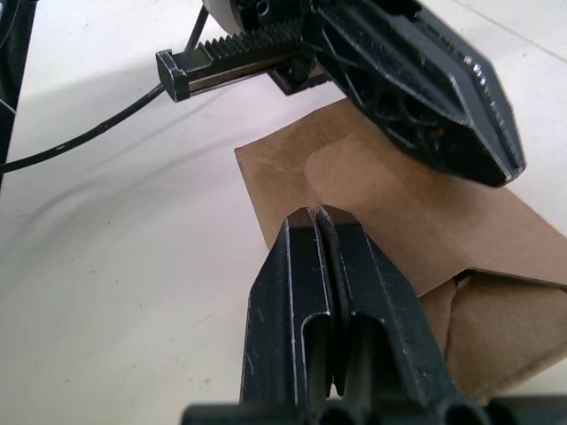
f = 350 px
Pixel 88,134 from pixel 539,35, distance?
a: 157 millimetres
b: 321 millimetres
b

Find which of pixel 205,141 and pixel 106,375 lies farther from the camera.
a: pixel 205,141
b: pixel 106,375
a

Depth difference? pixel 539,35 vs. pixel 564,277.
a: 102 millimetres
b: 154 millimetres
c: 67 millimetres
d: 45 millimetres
b

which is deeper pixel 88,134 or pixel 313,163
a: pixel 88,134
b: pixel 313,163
a

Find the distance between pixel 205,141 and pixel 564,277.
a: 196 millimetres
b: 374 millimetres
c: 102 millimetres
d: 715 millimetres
a

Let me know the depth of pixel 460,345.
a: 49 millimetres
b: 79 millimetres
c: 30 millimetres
b

